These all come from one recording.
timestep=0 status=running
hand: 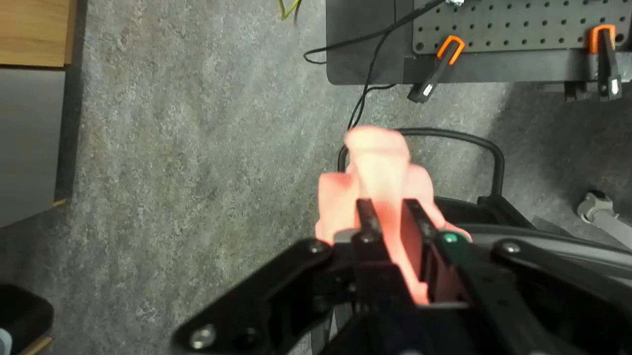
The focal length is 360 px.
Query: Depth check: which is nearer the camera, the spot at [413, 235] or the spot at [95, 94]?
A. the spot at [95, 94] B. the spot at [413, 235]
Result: B. the spot at [413, 235]
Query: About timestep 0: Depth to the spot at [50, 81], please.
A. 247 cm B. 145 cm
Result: B. 145 cm
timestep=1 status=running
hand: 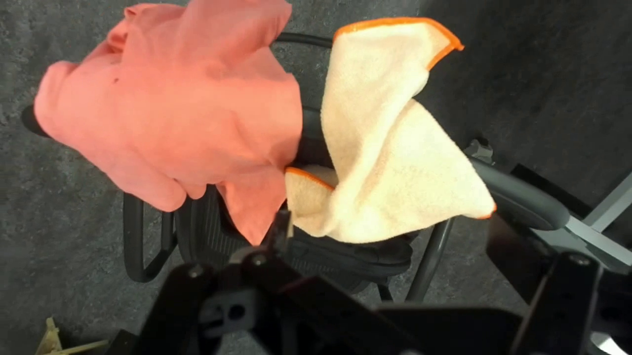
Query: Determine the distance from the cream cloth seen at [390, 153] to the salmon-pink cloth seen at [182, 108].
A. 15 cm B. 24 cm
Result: A. 15 cm
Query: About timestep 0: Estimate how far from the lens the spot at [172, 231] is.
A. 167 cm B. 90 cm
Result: A. 167 cm
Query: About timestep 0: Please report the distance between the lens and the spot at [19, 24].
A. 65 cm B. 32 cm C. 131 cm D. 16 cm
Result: C. 131 cm
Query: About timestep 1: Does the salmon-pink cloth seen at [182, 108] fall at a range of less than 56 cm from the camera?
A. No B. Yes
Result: B. Yes
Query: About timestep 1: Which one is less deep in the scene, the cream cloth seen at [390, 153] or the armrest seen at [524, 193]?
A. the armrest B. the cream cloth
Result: B. the cream cloth
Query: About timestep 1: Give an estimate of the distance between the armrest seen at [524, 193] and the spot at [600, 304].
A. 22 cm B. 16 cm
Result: A. 22 cm
